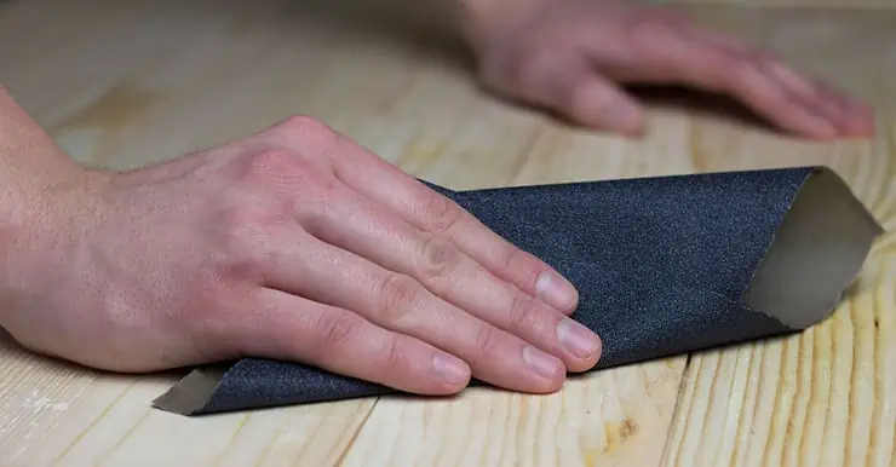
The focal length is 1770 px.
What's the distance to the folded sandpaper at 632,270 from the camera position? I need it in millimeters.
About 554 mm from the camera.
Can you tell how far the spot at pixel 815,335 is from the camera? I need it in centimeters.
Estimated at 56.1 cm.
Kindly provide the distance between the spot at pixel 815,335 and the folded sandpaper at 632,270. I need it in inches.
2.5 in
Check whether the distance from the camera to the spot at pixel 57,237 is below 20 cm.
no
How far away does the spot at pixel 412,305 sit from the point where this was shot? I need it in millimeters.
The camera is 527 mm from the spot at pixel 412,305.
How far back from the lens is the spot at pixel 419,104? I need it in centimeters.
Roughly 77.7 cm.
